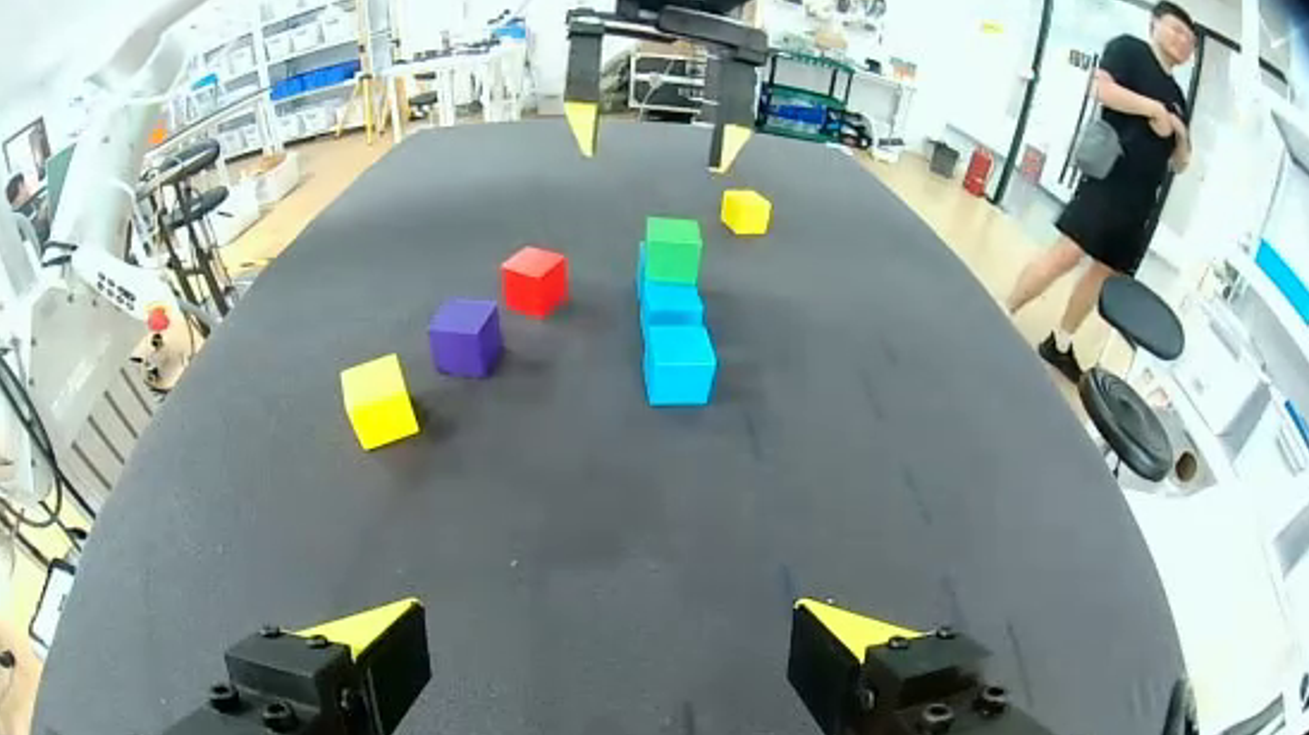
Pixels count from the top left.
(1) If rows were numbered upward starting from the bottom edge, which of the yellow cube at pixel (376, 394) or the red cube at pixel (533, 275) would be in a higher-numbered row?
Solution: The red cube.
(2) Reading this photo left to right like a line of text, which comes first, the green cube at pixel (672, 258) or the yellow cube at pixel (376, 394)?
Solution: The yellow cube.
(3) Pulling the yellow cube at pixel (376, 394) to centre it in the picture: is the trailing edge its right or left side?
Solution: Left.
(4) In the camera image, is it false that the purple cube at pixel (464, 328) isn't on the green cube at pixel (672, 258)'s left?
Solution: Yes.
